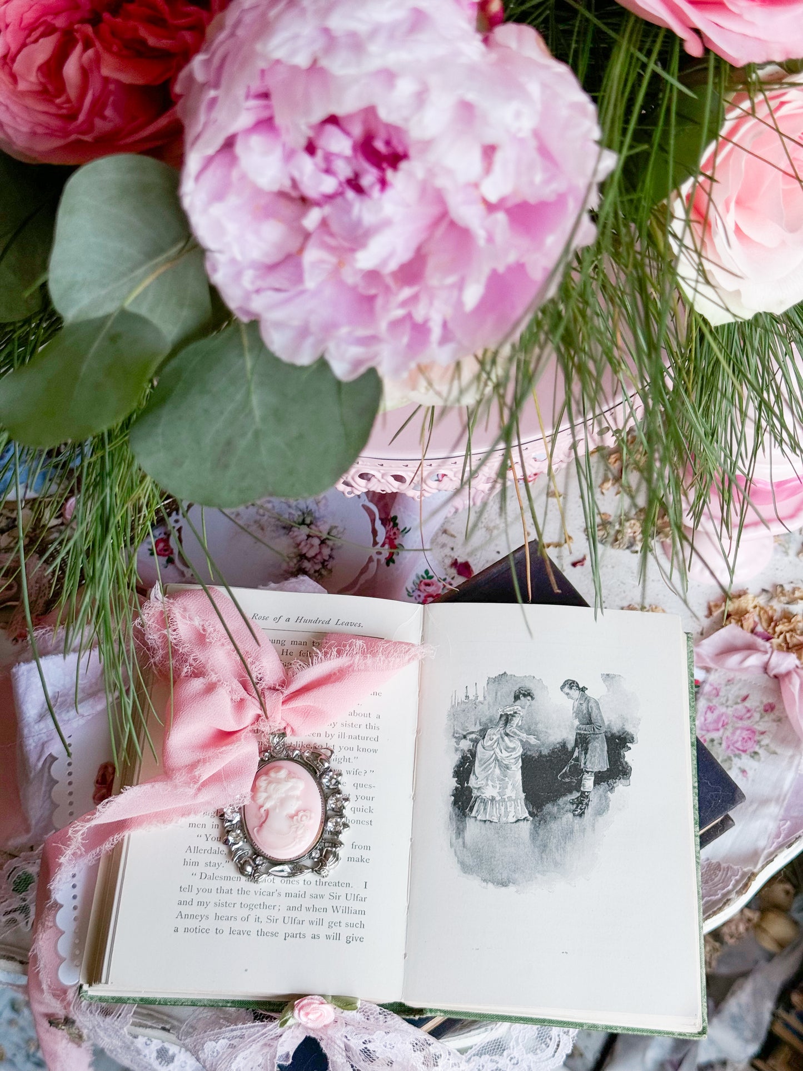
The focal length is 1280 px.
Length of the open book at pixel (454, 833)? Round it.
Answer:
26cm.
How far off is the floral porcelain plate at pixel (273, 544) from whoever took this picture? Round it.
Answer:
64cm.
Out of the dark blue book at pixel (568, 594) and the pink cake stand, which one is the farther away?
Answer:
The dark blue book.
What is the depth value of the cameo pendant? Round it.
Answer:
52cm.
